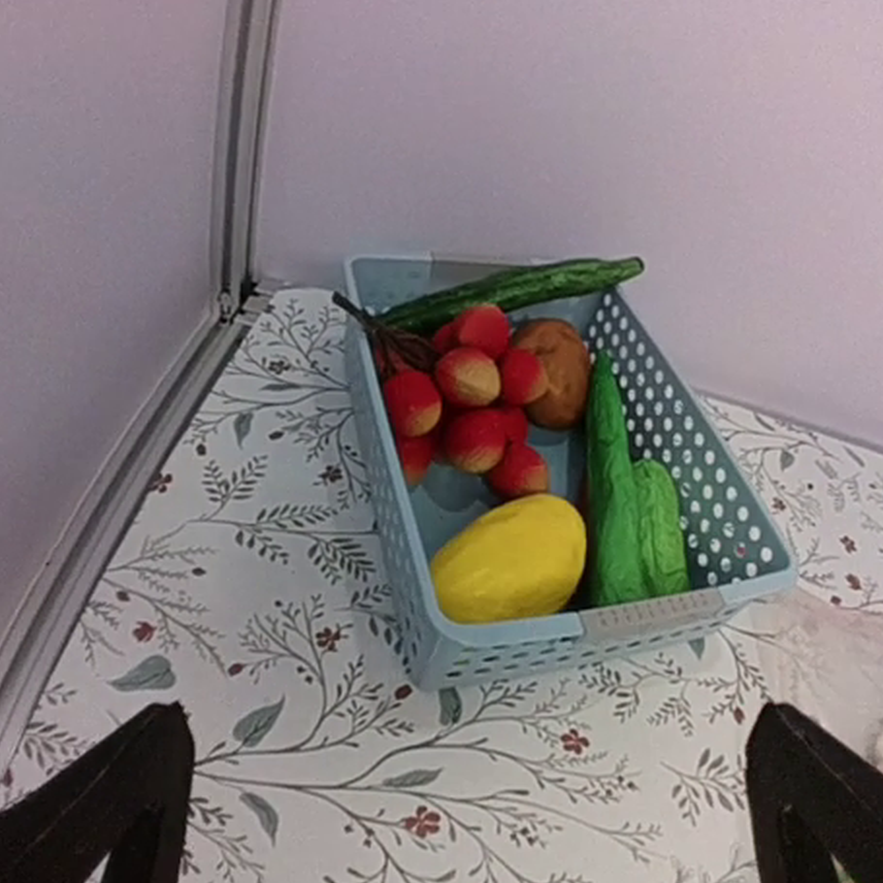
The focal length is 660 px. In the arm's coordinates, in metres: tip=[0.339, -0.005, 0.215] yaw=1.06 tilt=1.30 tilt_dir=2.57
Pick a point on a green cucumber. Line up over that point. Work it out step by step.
Green cucumber: at (515, 288)
Going straight down, the gripper lands: below the image
Gap right in the image ≈ 0.063 m
Gap up in the image ≈ 0.371 m
Image right, in the arm's axes = (cos(yaw), sin(yaw)) = (cos(1.06), sin(1.06)) = (0.489, 0.872)
Image up, in the arm's axes = (-sin(yaw), cos(yaw)) = (-0.872, 0.489)
Move = gap right × image right + gap up × image up = 0.063 × (0.489, 0.872) + 0.371 × (-0.872, 0.489) = (-0.293, 0.236) m
Goal = tip + move = (0.339, -0.005) + (-0.293, 0.236) = (0.046, 0.231) m
Distance to move = √((-0.293)² + 0.236²) = 0.376 m
Already lined up (within 0.02 m)? 0.376 ≥ 0.02, so no
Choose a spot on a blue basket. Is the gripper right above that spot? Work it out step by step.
Blue basket: at (738, 554)
Going straight down, the gripper lands: below the image
Gap right in the image ≈ 0.200 m
Gap up in the image ≈ 0.182 m
Image right, in the arm's axes = (cos(yaw), sin(yaw)) = (cos(1.06), sin(1.06)) = (0.489, 0.872)
Image up, in the arm's axes = (-sin(yaw), cos(yaw)) = (-0.872, 0.489)
Move = gap right × image right + gap up × image up = 0.200 × (0.489, 0.872) + 0.182 × (-0.872, 0.489) = (-0.061, 0.263) m
Goal = tip + move = (0.339, -0.005) + (-0.061, 0.263) = (0.278, 0.258) m
Distance to move = √((-0.061)² + 0.263²) = 0.270 m
Lined up (within 0.02 m)? 0.270 ≥ 0.02, so no
